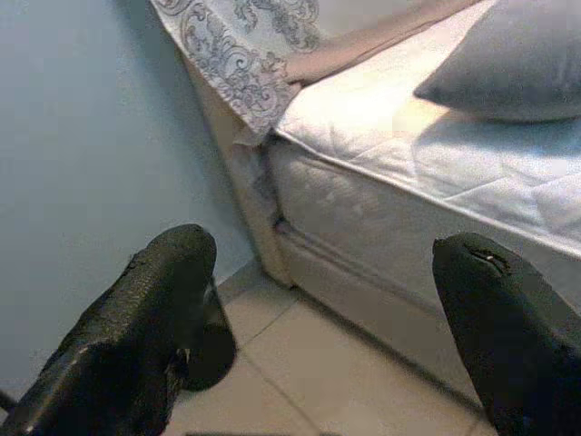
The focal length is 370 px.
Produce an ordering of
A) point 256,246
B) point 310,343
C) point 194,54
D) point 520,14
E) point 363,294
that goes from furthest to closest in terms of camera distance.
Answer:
point 256,246 → point 310,343 → point 363,294 → point 194,54 → point 520,14

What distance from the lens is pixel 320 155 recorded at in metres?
0.707

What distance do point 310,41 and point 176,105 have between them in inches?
13.70

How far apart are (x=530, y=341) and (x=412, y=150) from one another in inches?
21.41

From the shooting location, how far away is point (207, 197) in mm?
969

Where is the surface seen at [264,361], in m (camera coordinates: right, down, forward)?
(-0.077, 0.365, 0.945)

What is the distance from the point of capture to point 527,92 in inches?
16.90

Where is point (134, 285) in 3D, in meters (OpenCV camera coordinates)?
(-0.030, 0.012, 0.068)

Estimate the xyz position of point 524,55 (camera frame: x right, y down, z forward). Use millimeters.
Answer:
(269, -192, 428)

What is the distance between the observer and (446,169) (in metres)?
0.527

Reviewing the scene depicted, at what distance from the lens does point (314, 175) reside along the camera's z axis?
28.99 inches

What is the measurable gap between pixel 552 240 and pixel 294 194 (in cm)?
50.2

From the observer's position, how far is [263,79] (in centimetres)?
75.4

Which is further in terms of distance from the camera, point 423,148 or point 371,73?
point 371,73

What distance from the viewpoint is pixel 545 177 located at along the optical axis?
44.7cm

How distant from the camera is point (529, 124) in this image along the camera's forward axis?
505 mm

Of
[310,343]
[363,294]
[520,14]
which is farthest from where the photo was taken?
[310,343]

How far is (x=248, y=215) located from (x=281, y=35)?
45.2cm

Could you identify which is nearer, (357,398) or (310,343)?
(357,398)

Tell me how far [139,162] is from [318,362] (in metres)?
0.640

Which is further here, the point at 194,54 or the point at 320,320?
the point at 320,320

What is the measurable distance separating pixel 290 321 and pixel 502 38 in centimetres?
81.2

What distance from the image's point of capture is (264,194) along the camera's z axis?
0.901 meters
